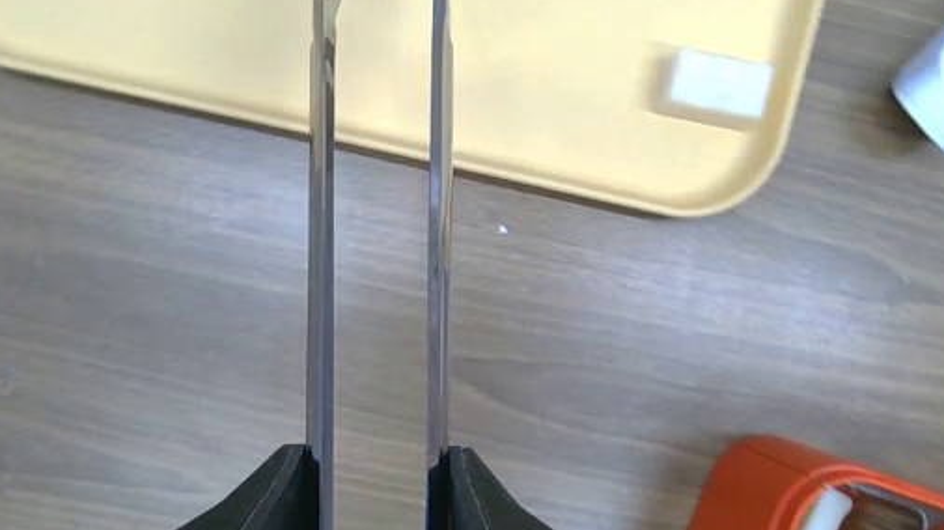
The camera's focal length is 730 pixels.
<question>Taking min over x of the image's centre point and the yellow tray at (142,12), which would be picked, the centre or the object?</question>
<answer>the object</answer>
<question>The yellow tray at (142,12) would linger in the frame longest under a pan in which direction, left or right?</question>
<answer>left</answer>
